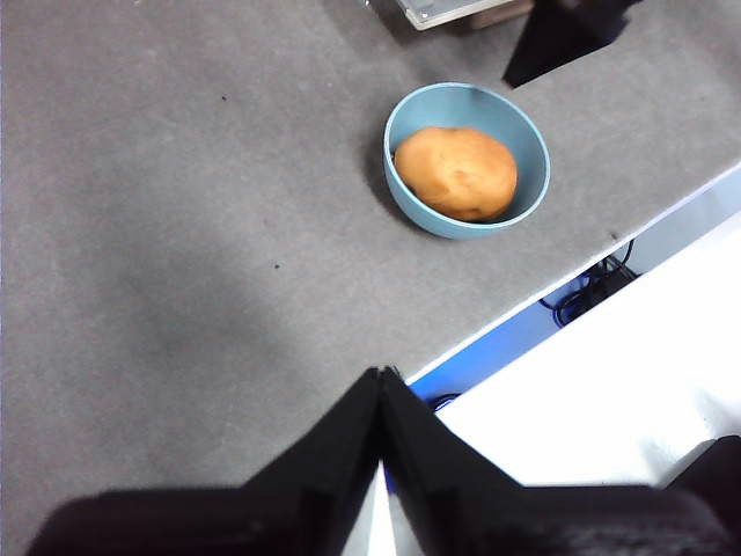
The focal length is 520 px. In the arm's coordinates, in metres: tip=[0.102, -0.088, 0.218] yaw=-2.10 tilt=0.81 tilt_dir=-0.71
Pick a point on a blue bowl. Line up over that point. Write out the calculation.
Blue bowl: pixel (444, 104)
Going straight down, the gripper lands at: (315, 479)
Error right in the image ~ 0.079 m
Error up in the image ~ 0.259 m
Image right, in the arm's axes = (cos(yaw), sin(yaw)) = (cos(-2.10), sin(-2.10)) = (-0.505, -0.863)
Image up, in the arm's axes = (-sin(yaw), cos(yaw)) = (0.863, -0.505)
Move = error right * image right + error up * image up = 0.079 * (-0.505, -0.863) + 0.259 * (0.863, -0.505) = (0.184, -0.199) m
Target = tip + move = (0.102, -0.088) + (0.184, -0.199) = (0.286, -0.287) m
Length of the move = sqrt(0.184**2 + (-0.199)**2) = 0.271 m
Lined up before moving (within 0.02 m)? 0.271 >= 0.02, so no
